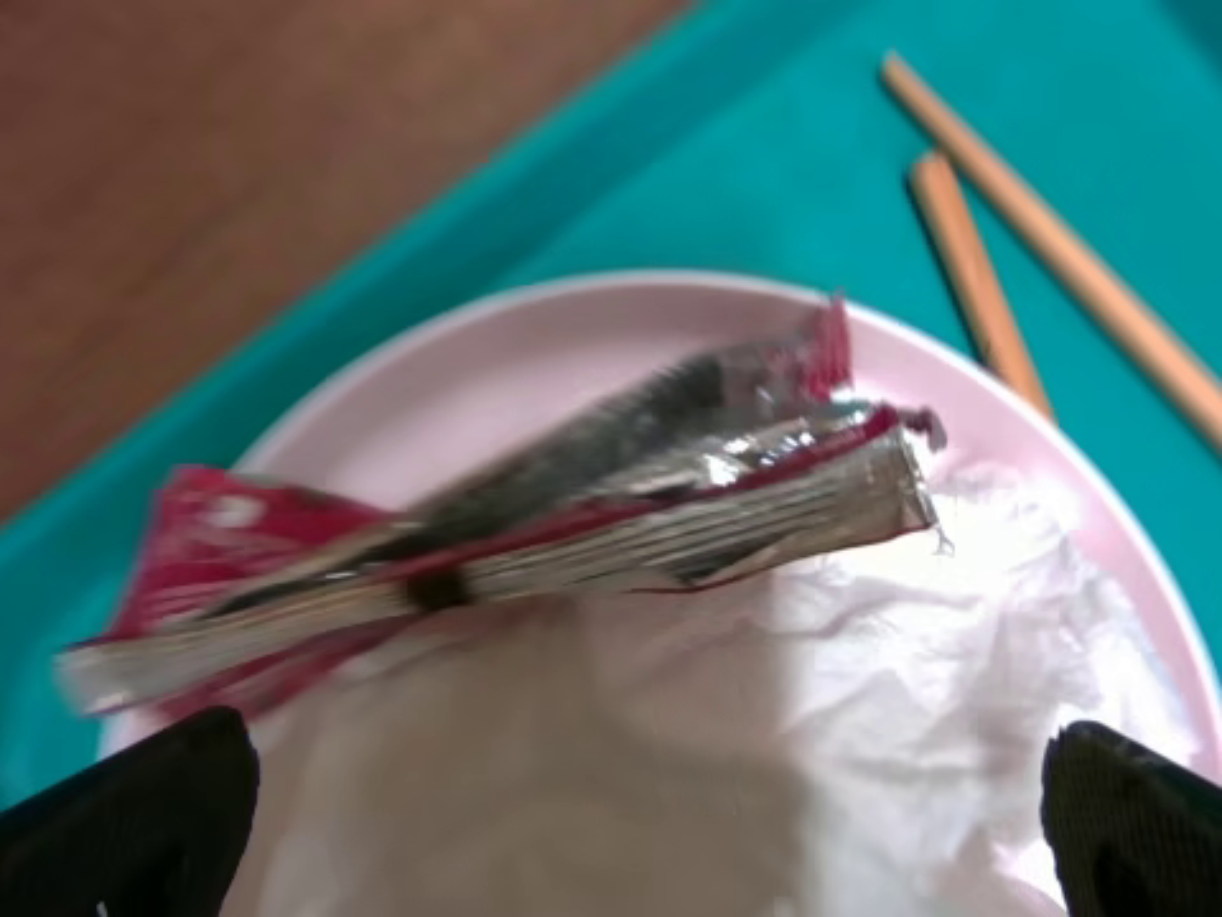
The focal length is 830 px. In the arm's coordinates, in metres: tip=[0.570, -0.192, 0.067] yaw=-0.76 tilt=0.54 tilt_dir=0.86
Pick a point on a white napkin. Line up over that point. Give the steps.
White napkin: pixel (744, 750)
Where the gripper would land: (657, 673)
Offset right in the picture: about 0.015 m
Offset up in the picture: about -0.013 m
Picture right, in the arm's axes = (cos(yaw), sin(yaw)) = (cos(-0.76), sin(-0.76)) = (0.725, -0.689)
Picture up, in the arm's axes = (-sin(yaw), cos(yaw)) = (0.689, 0.725)
Move = offset right * picture right + offset up * picture up = 0.015 * (0.725, -0.689) + (-0.013) * (0.689, 0.725) = (0.002, -0.020) m
New position = tip + move = (0.570, -0.192) + (0.002, -0.020) = (0.572, -0.212) m
Distance to move = sqrt(0.002^2 + (-0.020)^2) = 0.02010 m
Already lined up (within 0.02 m)? 0.02010 >= 0.02, so no
